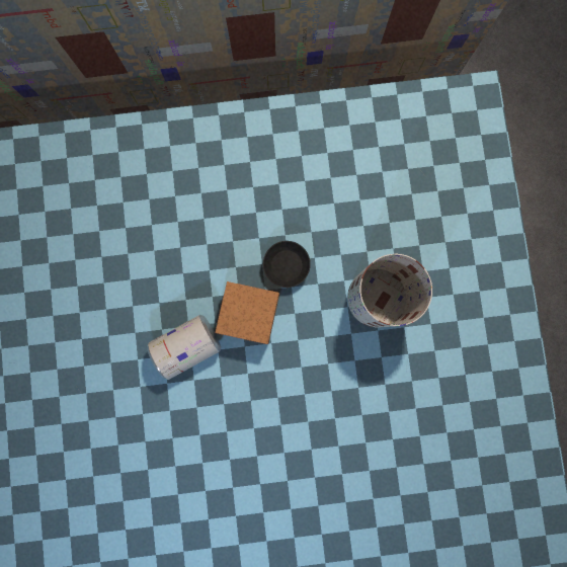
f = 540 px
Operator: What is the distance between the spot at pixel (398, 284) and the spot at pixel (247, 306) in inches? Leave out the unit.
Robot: 11.2
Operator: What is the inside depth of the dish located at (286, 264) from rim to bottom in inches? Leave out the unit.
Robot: 0.9
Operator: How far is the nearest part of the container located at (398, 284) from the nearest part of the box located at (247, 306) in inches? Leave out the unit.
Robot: 4.9
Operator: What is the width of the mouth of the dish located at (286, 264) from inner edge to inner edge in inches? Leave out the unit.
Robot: 3.2
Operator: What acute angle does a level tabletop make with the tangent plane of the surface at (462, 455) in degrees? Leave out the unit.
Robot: 0
